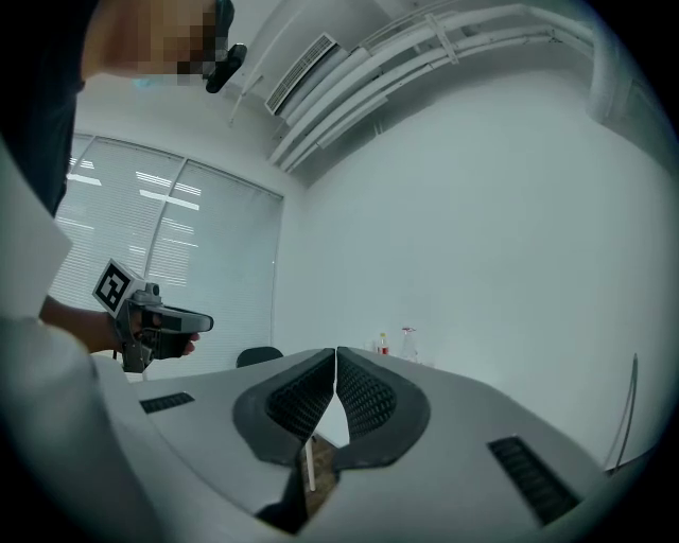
The spot at pixel column 423, row 282 — depth (centimetres)? Leave out the unit.
81.3
Depth reading at the spot at pixel column 258, row 135 (centimetres)? Leave out the unit.
156.0
Am I right that the spot at pixel column 399, row 155 is closer to the camera than the spot at pixel column 481, row 285, or not? (yes/no)
no
Next, the distance between the spot at pixel column 445, row 273 and the spot at pixel column 258, row 135. In centimetres, please. Leave out the unit.
248.0
What's the distance from my viewpoint to the spot at pixel column 464, row 361 (centimetres)? Leave out the unit.
58.8
